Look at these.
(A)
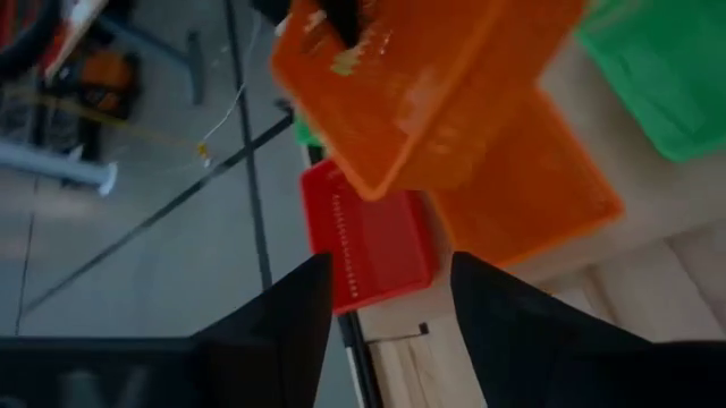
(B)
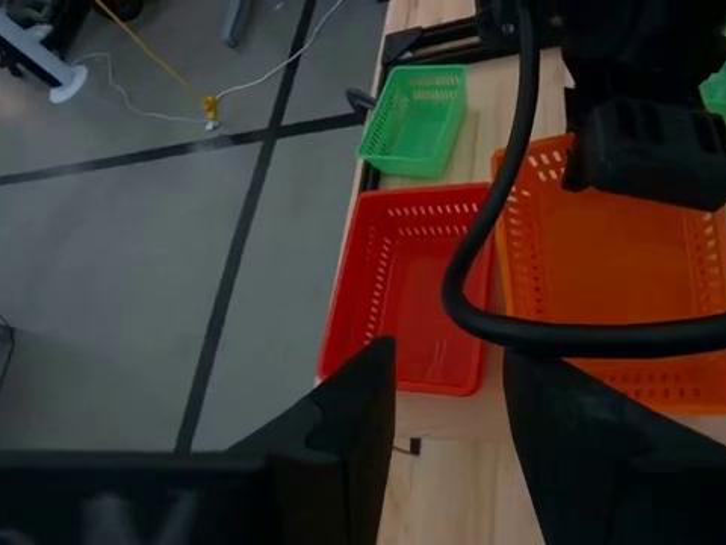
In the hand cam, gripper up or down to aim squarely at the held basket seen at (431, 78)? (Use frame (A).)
Needs to go up.

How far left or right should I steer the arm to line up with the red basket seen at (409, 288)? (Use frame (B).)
About 1.4 centimetres to the left.

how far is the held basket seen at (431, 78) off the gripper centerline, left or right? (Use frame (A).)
Probably 3.1 centimetres to the right.

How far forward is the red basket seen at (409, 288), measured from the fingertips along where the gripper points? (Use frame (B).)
28.0 centimetres from the fingertips.

